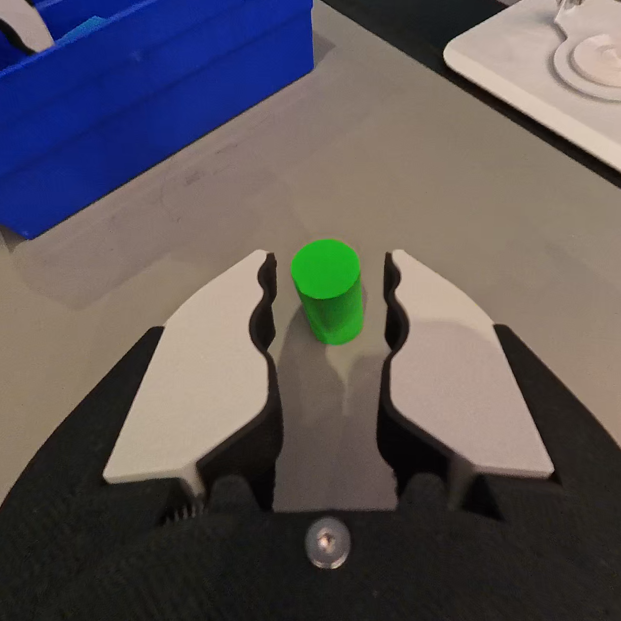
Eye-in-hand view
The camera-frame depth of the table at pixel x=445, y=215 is 9.5 inches.
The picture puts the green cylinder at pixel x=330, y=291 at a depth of 6.4 inches.
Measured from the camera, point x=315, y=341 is 8.7 inches away.
